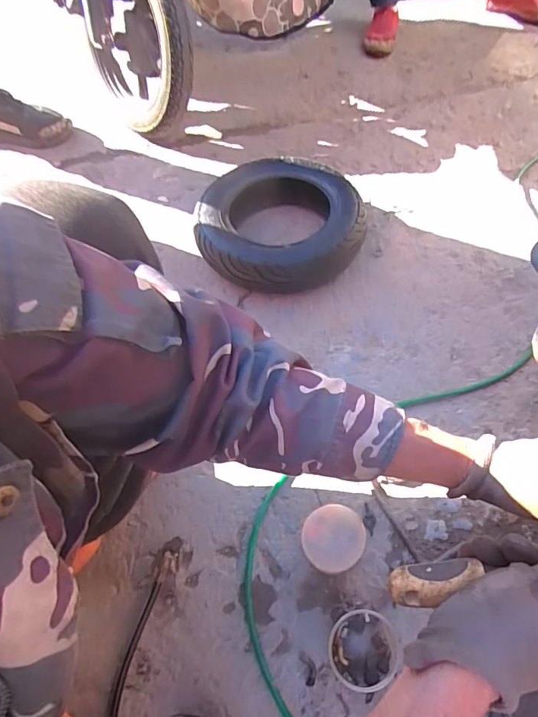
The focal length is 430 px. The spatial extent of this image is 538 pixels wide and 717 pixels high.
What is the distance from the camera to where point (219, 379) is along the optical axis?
0.34m

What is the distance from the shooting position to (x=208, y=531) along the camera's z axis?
0.62m

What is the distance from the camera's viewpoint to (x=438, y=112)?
1082mm

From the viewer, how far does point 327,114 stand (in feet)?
3.72

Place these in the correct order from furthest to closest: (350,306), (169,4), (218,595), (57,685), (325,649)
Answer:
(169,4) > (350,306) > (218,595) > (325,649) > (57,685)

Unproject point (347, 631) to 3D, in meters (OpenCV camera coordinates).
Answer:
(0.102, 0.353, 0.515)

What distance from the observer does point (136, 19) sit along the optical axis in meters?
0.98

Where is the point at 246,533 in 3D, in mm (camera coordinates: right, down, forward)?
(-29, 255, 609)

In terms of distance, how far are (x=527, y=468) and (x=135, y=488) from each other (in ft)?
1.52

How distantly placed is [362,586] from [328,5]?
1.48 metres

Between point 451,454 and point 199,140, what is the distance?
1027 mm

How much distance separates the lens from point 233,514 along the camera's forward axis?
628 mm

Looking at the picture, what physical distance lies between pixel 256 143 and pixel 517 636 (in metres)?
1.14

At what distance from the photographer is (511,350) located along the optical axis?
711 mm

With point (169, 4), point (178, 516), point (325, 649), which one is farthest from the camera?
point (169, 4)

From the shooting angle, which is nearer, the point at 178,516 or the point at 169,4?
the point at 178,516

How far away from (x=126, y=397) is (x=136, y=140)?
1.04m

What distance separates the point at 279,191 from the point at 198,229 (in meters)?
0.21

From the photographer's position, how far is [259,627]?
541 mm

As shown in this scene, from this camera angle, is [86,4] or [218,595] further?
[86,4]

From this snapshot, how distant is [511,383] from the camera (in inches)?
26.79

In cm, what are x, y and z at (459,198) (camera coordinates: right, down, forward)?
(42.2, -34.6, 93.1)
